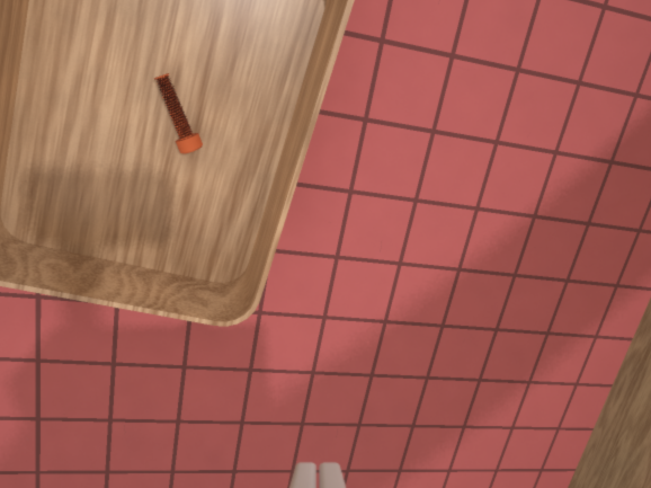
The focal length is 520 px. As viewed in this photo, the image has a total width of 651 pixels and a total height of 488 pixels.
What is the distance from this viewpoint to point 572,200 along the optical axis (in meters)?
0.420

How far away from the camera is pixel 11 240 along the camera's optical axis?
0.333 meters

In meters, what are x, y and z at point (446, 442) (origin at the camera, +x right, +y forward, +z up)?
(0.113, 0.486, -0.185)

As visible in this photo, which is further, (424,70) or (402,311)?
(402,311)

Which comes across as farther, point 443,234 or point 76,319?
point 443,234

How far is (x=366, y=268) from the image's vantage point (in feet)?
1.325

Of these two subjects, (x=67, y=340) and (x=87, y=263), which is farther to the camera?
(x=67, y=340)

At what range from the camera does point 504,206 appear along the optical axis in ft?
1.344

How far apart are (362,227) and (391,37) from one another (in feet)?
0.433

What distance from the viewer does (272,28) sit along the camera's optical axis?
0.327m

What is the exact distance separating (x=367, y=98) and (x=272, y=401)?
25.2 centimetres

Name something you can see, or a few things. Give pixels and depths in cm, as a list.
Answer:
- bin (107, 136): 32.9 cm
- bolt (178, 117): 32.3 cm

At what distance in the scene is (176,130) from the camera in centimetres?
32.9

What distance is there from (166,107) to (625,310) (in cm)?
42.5

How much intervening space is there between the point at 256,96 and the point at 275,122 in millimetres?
21

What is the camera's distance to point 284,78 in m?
0.339

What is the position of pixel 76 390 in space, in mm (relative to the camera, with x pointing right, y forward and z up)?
(-188, 389, -110)

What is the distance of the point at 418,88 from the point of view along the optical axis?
14.27 inches
